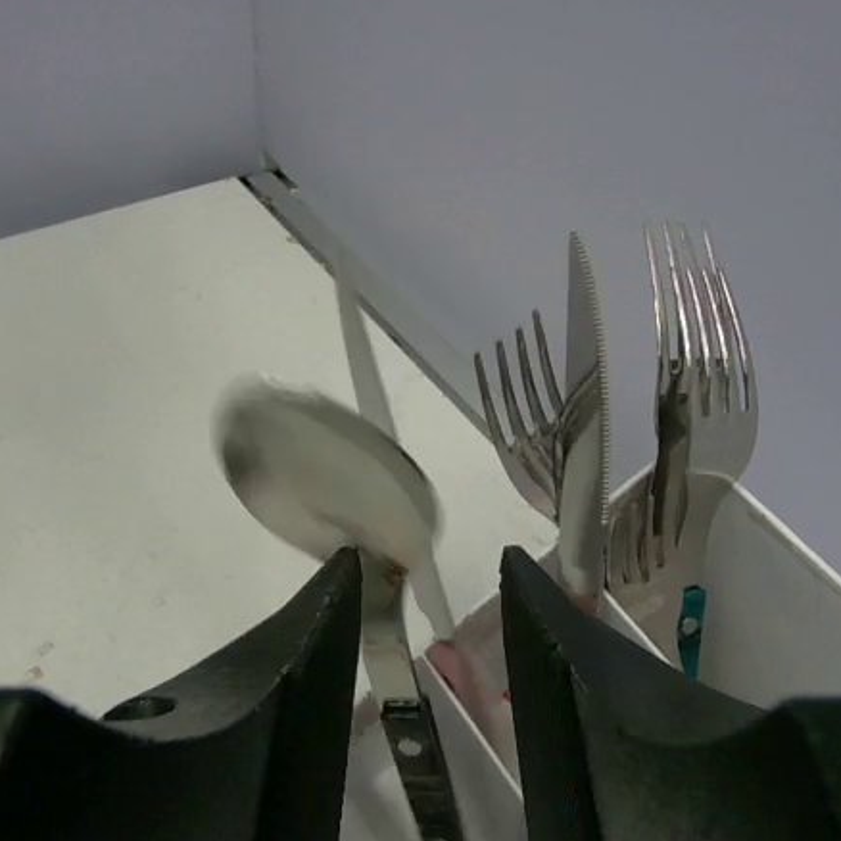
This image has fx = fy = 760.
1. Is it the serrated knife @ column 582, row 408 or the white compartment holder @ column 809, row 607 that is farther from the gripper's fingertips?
The white compartment holder.
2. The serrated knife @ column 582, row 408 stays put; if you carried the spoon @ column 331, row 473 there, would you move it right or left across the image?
Right.
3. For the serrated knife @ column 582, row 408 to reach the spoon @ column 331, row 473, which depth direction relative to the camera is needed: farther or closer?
Closer.
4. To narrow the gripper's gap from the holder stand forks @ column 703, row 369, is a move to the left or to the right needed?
Right.
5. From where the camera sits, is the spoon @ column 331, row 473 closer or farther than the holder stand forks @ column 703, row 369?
Closer.
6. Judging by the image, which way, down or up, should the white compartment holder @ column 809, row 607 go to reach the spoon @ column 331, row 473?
Up.
